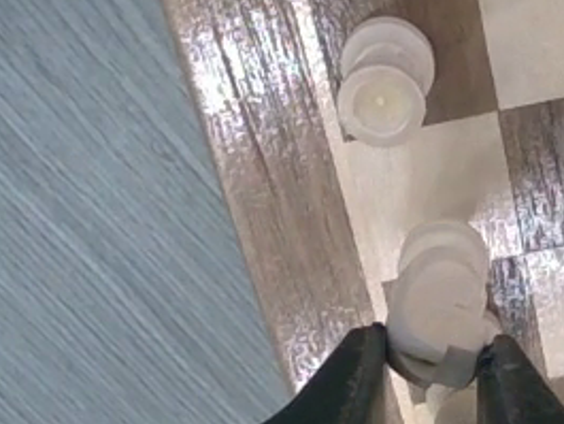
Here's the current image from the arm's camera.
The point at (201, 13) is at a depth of 17 cm.
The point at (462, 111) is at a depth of 17 cm.
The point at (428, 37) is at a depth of 17 cm.
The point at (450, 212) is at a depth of 18 cm.
